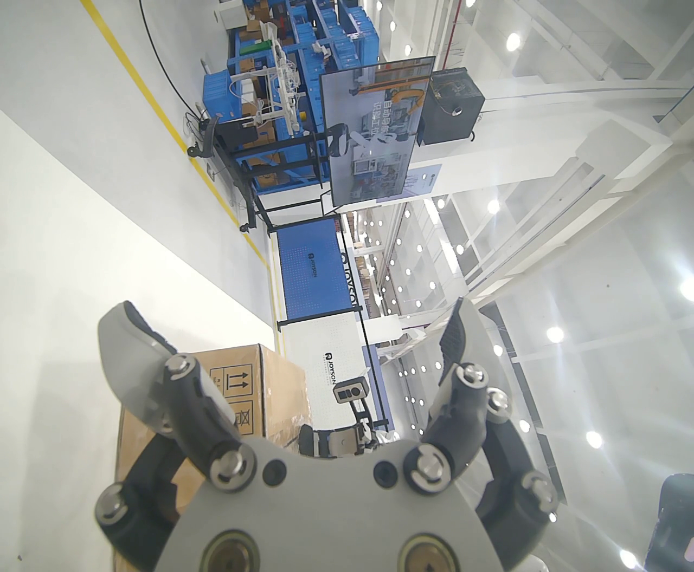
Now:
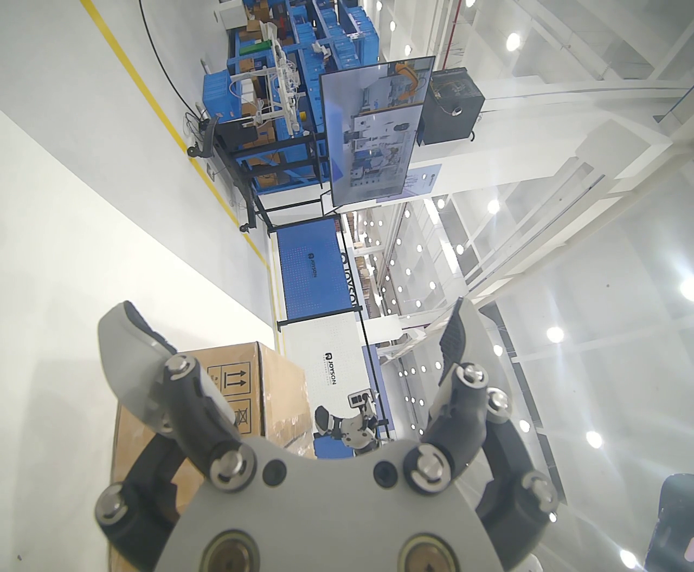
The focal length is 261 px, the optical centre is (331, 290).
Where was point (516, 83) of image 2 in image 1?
[516, 83]
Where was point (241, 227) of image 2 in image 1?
[241, 227]
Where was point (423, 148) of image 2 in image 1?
[423, 148]
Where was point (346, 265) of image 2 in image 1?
[346, 265]
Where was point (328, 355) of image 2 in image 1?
[328, 355]
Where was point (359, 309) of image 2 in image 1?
[359, 309]
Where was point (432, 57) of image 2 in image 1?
[433, 57]
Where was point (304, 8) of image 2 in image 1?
[305, 8]
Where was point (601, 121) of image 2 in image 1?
[601, 121]
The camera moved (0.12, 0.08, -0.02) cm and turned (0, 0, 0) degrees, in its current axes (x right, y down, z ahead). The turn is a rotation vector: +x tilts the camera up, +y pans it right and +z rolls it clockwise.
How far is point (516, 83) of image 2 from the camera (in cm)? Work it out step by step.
Same point in image 1: (516, 83)
Lens distortion: too large to triangulate
Estimated depth ≈ 318.8 cm
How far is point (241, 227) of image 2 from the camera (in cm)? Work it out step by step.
Same point in image 1: (241, 227)
Lens distortion: small
Corrected for the turn = (241, 227) rotated by (0, 0, 0) degrees = (241, 227)
Disparity in x = 241 - 241 = 0 px, too small to triangulate
Estimated depth ≈ 265.4 cm
